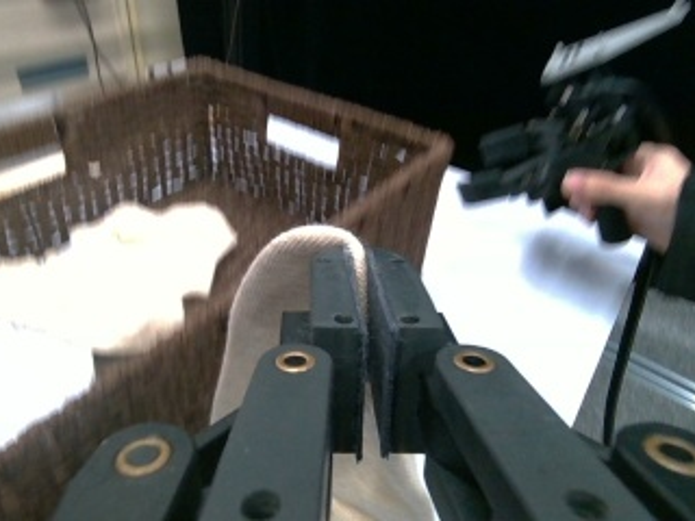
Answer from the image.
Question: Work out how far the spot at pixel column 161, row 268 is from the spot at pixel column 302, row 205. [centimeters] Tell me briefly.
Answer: About 14.4 centimetres, straight-line.

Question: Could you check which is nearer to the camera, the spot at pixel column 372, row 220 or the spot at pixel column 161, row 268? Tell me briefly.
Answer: The spot at pixel column 372, row 220, I think.

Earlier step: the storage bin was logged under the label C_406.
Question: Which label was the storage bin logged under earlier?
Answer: The storage bin was logged under the label C_406.

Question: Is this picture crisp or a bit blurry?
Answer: A bit blurry

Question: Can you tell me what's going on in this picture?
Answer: A dark gripper pinches a piece of pale fabric beside a brown woven basket with more cloth in it, while a hand holds another dark device on the right.

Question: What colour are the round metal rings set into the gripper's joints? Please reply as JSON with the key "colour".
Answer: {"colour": "gold"}

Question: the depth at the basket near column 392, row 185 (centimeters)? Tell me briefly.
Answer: 28.4 centimetres from the camera.

